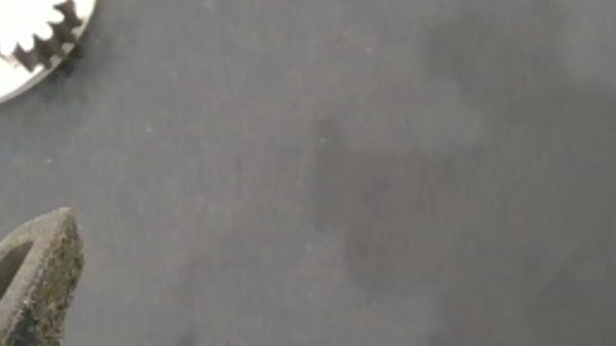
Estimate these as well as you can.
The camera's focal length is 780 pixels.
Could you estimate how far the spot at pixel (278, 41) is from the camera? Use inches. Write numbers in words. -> fourteen inches
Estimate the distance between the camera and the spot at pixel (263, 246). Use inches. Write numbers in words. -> thirteen inches
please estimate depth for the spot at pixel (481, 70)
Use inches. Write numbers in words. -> fourteen inches
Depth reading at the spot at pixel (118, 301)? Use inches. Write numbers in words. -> thirteen inches
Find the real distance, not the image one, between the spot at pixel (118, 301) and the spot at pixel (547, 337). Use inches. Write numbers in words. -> seven inches
